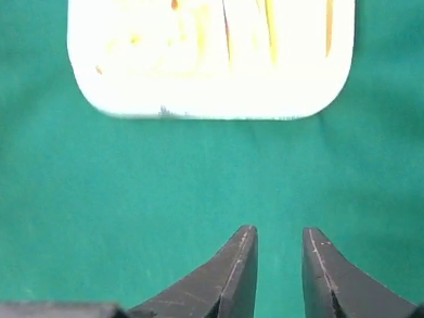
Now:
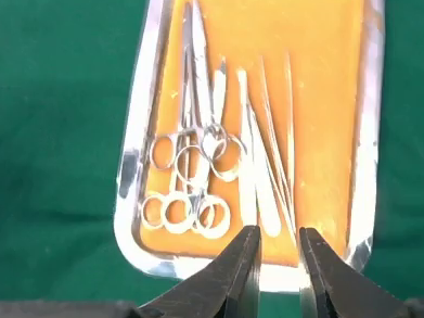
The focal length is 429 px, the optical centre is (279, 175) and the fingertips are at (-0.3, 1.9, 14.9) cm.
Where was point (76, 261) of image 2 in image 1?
[36, 108]
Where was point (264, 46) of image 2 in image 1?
out of view
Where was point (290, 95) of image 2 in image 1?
out of view
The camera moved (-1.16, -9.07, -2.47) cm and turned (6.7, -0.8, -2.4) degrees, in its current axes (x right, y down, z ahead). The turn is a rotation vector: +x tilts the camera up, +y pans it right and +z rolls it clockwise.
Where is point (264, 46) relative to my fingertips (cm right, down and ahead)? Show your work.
Match in image 1: out of view, so can't triangulate
Estimated depth ~ 33.2 cm
Right of the camera = (x - centre x) * depth / focal length = (264 - 279) * 33.2 / 429 = -1.2 cm
Down from the camera = (y - centre y) * depth / focal length = (46 - 175) * 33.2 / 429 = -10.0 cm
From the fingertips = (right, down, depth) - fingertips = (-1.2, -10.0, 33.2) - (-0.3, 1.9, 14.9) = (-0.9, -11.9, 18.3) cm
Between the fingers? no
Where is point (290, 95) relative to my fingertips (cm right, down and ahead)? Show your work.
Match in image 1: out of view, so can't triangulate
Estimated depth ~ 32.0 cm
Right of the camera = (x - centre x) * depth / focal length = (290 - 279) * 32.0 / 429 = 0.8 cm
Down from the camera = (y - centre y) * depth / focal length = (95 - 175) * 32.0 / 429 = -6.0 cm
From the fingertips = (right, down, depth) - fingertips = (0.8, -6.0, 32.0) - (-0.3, 1.9, 14.9) = (1.1, -7.9, 17.1) cm
Between the fingers? no
